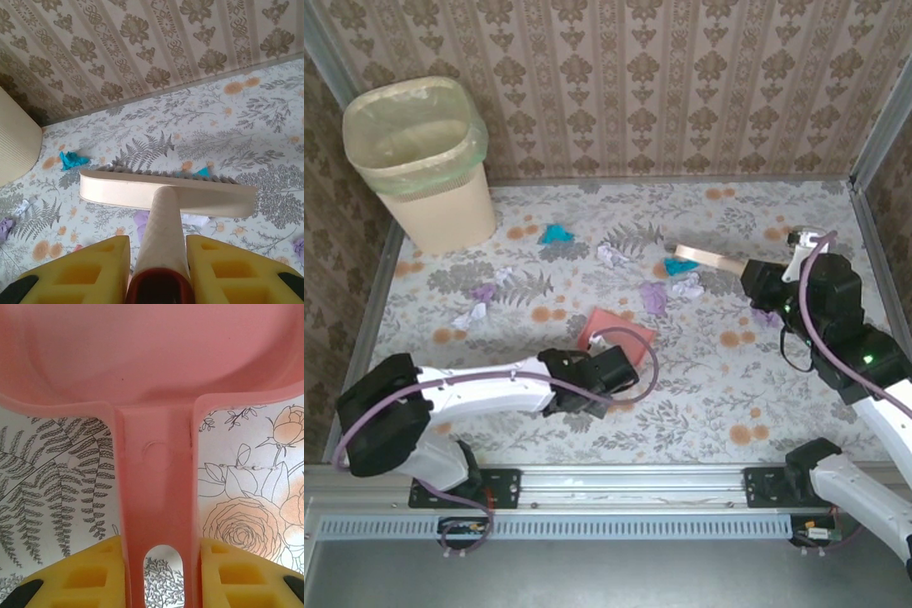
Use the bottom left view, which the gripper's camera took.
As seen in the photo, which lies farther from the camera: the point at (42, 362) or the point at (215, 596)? the point at (42, 362)
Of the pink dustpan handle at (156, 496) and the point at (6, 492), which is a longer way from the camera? the point at (6, 492)
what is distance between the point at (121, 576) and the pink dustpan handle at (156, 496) approximately 2.4 cm
